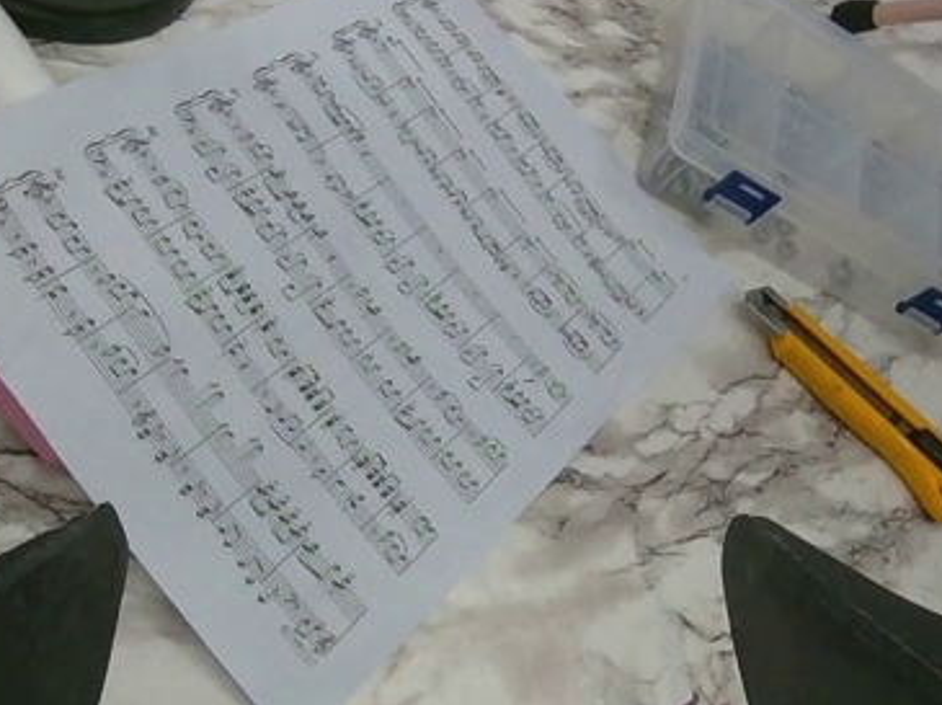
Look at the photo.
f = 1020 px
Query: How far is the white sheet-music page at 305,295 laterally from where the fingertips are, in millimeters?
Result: 51 mm to the left
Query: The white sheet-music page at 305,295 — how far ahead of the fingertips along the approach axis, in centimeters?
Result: Roughly 18.4 cm
